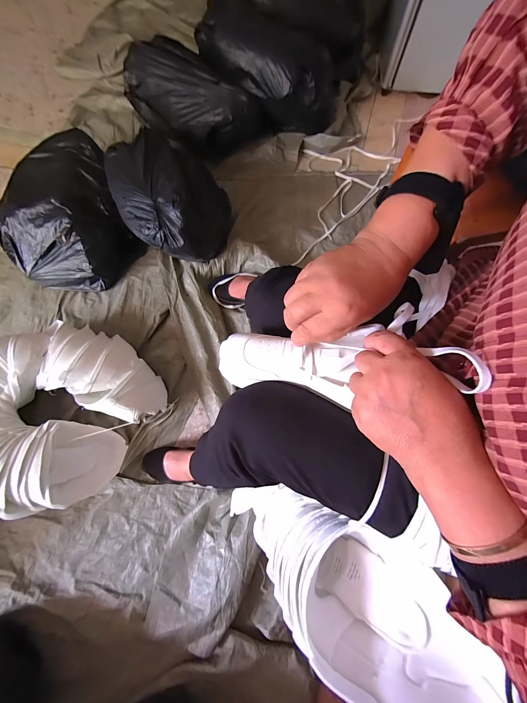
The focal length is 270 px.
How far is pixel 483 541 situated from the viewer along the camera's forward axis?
192 mm

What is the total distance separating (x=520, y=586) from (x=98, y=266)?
1.04 meters

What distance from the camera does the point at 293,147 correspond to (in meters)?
1.04

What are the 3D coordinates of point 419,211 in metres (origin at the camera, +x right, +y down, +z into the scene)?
(0.142, -0.127, 0.251)

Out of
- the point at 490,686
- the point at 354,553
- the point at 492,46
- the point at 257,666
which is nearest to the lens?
the point at 492,46

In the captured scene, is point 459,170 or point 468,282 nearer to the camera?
point 459,170

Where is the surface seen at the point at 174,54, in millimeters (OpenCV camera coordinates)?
(-301, -1006, 923)

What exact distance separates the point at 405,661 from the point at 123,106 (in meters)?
1.73

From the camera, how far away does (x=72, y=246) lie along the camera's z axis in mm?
794

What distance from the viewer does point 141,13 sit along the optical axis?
131.9cm

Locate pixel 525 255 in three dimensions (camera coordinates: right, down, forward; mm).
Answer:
(186, -68, 198)

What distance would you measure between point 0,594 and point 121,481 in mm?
385

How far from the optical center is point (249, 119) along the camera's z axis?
93.3cm

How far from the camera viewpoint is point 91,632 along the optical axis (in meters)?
0.66

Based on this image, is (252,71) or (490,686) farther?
(252,71)

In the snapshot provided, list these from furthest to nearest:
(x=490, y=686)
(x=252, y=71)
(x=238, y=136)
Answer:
(x=238, y=136)
(x=252, y=71)
(x=490, y=686)

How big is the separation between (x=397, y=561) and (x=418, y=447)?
9.89 inches

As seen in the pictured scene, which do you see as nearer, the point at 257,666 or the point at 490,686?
the point at 490,686

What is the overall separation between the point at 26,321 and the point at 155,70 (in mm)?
950

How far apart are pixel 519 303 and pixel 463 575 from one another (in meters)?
0.20

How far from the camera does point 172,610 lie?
2.131 ft

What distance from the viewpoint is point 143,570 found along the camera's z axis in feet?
2.27

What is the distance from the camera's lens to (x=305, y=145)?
3.413 feet
